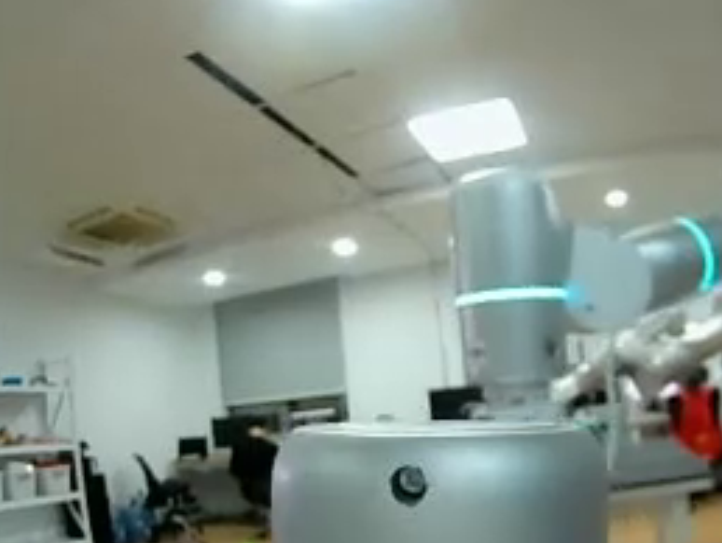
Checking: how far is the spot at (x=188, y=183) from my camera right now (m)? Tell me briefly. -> Around 3.82 m.
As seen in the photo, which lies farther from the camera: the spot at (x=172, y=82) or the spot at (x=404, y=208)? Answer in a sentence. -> It's the spot at (x=404, y=208).
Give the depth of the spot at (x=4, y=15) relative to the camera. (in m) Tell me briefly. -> Close to 1.99 m.
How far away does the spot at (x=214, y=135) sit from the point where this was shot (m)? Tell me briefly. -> 3.26 m.
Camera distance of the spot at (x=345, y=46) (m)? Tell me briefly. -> Estimated at 2.61 m.
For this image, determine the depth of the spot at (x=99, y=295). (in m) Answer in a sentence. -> The spot at (x=99, y=295) sits about 5.29 m away.
